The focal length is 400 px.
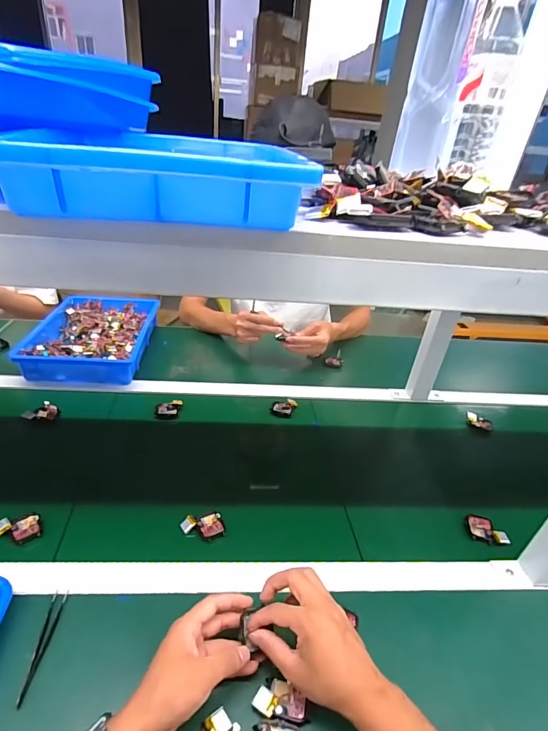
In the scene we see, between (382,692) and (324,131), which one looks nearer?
(382,692)

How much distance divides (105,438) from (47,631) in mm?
344

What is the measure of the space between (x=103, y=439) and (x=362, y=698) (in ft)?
1.829

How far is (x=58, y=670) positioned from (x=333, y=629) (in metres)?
0.288

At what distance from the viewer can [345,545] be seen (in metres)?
0.548

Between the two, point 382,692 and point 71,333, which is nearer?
point 382,692

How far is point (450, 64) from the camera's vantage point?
0.492 m

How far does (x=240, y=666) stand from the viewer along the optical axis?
357 millimetres

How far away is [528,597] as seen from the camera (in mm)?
501

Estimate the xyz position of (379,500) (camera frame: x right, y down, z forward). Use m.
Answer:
(0.201, 0.263, 0.758)

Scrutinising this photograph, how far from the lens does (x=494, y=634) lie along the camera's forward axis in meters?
0.455

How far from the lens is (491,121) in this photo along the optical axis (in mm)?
579

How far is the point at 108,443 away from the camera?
2.283 feet

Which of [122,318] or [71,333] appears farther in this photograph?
[122,318]

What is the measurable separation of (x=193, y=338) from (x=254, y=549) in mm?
617

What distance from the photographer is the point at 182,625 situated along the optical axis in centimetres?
36.2

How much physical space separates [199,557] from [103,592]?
4.86 inches

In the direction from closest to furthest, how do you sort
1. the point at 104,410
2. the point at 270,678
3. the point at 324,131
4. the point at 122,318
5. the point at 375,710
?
1. the point at 375,710
2. the point at 270,678
3. the point at 104,410
4. the point at 324,131
5. the point at 122,318

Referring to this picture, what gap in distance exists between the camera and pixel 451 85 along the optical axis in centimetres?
50.1

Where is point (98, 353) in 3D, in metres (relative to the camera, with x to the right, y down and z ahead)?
(-0.389, -0.023, 0.875)

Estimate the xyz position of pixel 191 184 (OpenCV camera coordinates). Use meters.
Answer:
(-0.055, -0.118, 0.275)

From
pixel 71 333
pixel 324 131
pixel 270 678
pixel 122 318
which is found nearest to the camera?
pixel 270 678

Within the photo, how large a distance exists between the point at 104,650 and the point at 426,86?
0.744 m
